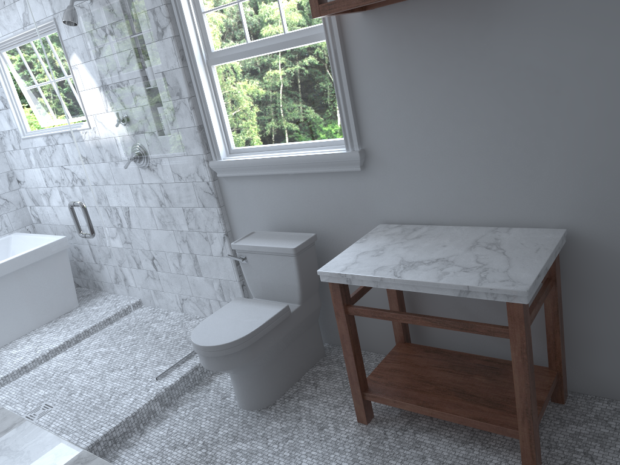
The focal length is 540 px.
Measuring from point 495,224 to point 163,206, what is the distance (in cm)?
401

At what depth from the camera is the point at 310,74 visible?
1420 cm

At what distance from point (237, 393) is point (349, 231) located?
0.98 metres

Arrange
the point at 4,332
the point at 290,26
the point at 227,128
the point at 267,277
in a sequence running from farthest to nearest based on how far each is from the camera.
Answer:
1. the point at 290,26
2. the point at 4,332
3. the point at 227,128
4. the point at 267,277

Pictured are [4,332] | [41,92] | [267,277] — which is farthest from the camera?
[41,92]

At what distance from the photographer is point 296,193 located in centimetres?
283

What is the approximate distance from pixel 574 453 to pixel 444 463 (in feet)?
1.57

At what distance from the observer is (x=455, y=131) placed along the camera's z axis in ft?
7.22

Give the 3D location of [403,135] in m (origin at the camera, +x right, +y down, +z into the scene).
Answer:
(0.41, -0.42, 2.35)

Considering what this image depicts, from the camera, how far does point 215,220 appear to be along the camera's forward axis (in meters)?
5.70

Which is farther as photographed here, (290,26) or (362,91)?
(290,26)

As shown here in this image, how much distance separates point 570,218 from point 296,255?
122 cm

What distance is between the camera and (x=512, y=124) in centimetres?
206

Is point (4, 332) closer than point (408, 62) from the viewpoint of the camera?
No

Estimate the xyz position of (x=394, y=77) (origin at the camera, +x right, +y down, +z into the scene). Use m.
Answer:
(0.36, -0.65, 2.27)

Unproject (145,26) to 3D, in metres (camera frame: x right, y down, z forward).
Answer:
(-1.85, -2.32, 6.03)

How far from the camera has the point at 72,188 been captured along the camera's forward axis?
5675 mm

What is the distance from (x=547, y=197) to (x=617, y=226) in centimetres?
26

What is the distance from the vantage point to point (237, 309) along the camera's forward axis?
8.92ft

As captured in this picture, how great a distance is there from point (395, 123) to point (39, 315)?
4162 mm

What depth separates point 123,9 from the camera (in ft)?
19.8

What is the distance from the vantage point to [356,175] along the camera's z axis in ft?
8.42

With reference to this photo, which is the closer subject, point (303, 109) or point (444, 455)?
point (444, 455)
